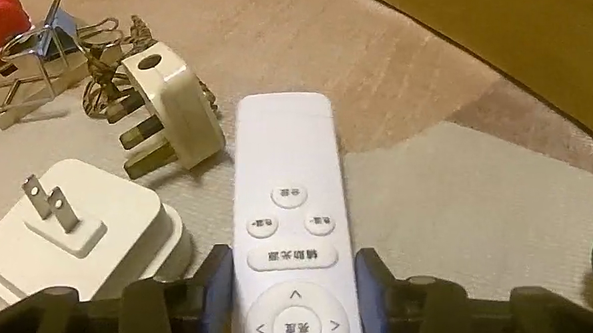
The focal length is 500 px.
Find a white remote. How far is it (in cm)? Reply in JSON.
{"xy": [296, 324], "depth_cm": 12.8}
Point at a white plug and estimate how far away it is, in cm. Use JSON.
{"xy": [89, 231], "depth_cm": 14.7}
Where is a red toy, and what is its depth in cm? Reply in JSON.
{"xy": [0, 17], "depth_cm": 26.5}
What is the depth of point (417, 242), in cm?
17.4
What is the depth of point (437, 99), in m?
0.232
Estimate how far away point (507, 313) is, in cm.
8.8
